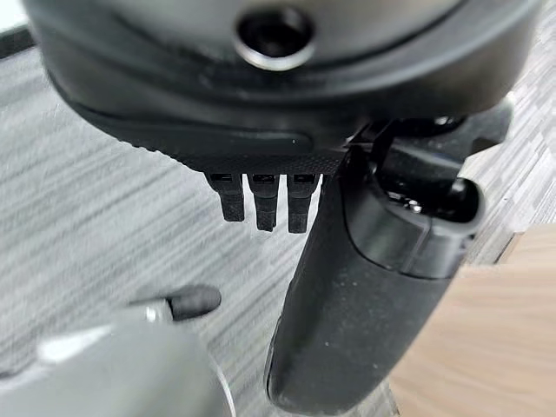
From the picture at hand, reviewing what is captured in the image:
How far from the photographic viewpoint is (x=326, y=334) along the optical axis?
72mm

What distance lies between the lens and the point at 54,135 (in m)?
0.526

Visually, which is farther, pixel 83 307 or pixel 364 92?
pixel 83 307

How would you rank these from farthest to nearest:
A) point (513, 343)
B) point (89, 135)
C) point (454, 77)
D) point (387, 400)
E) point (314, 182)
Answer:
1. point (387, 400)
2. point (89, 135)
3. point (513, 343)
4. point (314, 182)
5. point (454, 77)

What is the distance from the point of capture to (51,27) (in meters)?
0.044

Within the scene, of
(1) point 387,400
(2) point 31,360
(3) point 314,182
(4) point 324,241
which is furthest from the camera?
(1) point 387,400

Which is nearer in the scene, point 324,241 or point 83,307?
point 324,241

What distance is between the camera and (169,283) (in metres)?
0.561

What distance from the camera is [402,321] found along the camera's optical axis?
0.067 meters

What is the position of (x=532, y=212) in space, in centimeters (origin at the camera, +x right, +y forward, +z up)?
(109.7, 120.8, 2.8)

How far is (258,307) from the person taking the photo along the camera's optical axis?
24.66 inches

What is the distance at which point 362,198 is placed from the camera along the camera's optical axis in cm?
5.8

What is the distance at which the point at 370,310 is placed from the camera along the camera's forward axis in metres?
0.066

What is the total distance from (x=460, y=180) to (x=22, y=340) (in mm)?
681

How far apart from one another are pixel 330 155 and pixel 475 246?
3.777ft

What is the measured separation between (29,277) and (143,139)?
612mm

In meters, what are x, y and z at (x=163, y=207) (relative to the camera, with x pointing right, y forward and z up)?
(-0.277, 0.582, 0.025)

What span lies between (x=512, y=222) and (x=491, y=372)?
96.0cm

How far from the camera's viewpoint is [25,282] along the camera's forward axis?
47.2 centimetres

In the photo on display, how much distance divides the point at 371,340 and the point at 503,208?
136.0 centimetres

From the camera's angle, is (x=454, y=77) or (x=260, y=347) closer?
(x=454, y=77)

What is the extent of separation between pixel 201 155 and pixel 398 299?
0.215 feet

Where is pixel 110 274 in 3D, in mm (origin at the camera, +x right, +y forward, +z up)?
(-352, 523, -109)
